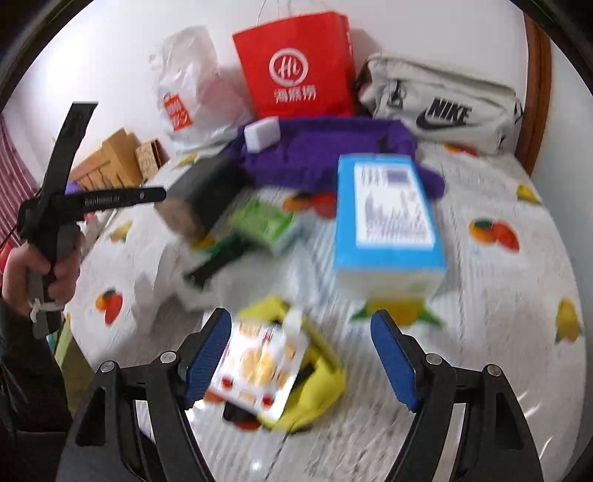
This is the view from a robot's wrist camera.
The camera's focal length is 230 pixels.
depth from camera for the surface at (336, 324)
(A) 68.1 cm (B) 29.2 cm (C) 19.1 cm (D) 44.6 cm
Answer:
C
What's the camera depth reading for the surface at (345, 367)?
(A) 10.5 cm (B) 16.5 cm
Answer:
B
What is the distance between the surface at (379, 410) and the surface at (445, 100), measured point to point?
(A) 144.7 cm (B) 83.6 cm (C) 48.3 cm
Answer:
C
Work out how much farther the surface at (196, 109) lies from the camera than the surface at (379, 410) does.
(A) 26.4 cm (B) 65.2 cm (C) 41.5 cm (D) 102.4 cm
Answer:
A
